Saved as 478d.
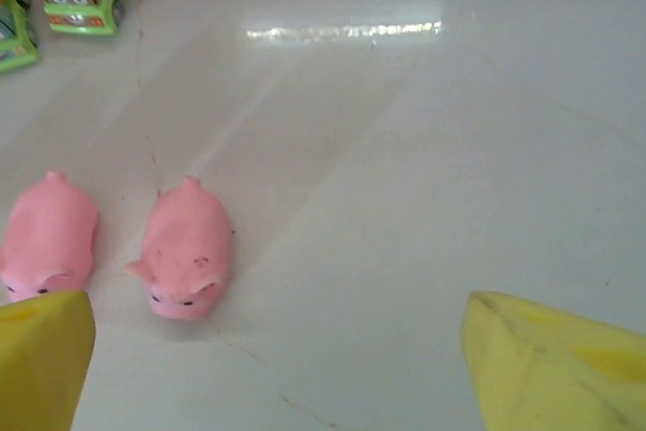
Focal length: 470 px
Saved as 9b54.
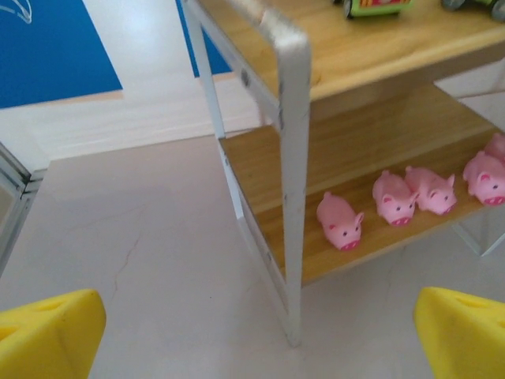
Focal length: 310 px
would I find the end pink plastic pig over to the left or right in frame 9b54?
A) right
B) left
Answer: A
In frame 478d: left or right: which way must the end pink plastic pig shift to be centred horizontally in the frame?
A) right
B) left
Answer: A
